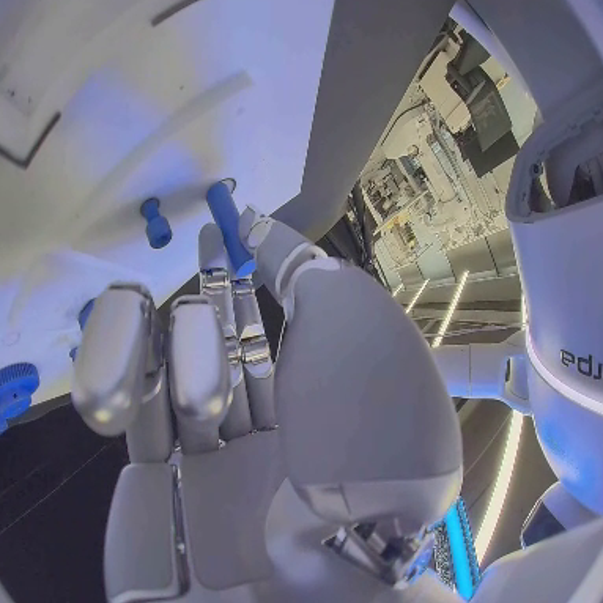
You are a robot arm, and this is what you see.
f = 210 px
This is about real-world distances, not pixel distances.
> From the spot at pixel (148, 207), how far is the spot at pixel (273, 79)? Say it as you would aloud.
nine centimetres
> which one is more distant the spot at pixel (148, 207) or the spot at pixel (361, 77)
the spot at pixel (361, 77)
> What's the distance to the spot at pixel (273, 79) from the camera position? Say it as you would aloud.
nine centimetres
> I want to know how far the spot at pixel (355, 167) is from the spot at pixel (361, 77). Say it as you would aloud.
nineteen centimetres
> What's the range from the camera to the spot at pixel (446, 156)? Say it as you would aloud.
two hundred twenty-seven centimetres
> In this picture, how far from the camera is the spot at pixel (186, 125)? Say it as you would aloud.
eight centimetres
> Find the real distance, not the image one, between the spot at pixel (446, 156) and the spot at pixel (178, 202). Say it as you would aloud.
three hundred thirty-five centimetres
